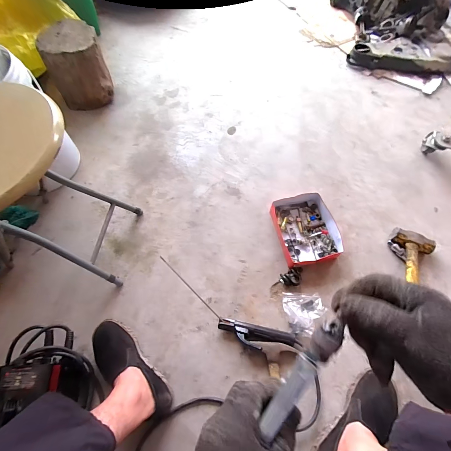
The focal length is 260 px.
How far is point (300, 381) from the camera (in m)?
0.244
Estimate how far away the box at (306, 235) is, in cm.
77.5
